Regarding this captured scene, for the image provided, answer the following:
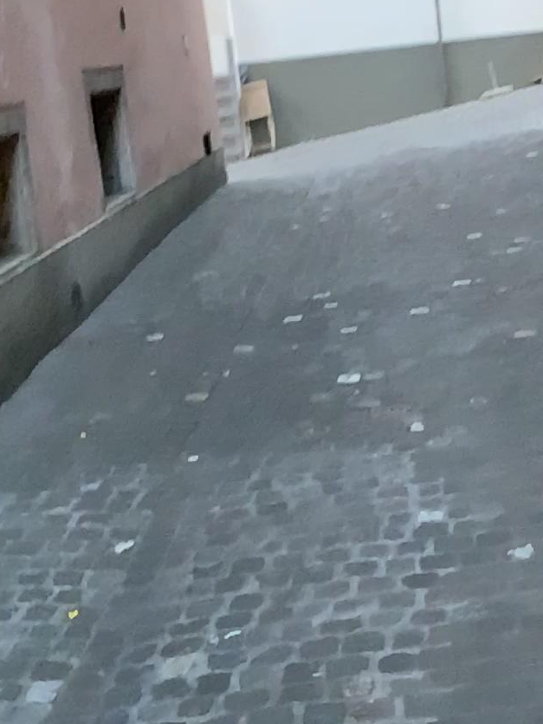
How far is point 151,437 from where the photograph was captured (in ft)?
16.1

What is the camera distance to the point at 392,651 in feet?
10.1

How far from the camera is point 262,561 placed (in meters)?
3.69

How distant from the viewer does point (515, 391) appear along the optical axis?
4.76 m

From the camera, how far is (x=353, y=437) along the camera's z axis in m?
4.58

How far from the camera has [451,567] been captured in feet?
11.4

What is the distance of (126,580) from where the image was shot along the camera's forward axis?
3.69m
